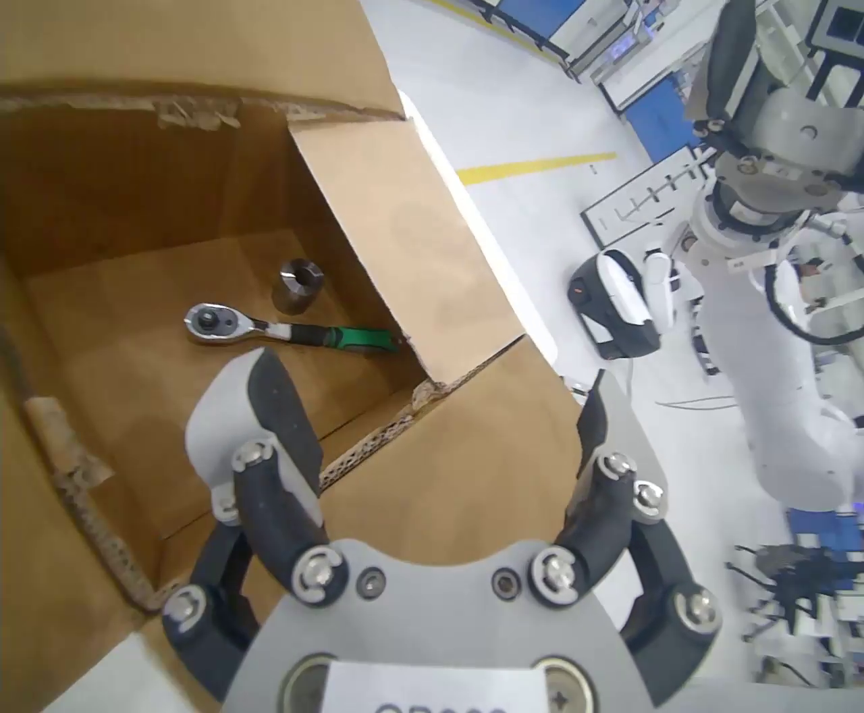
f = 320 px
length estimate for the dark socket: 5.7 centimetres
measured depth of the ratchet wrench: 29.6 centimetres
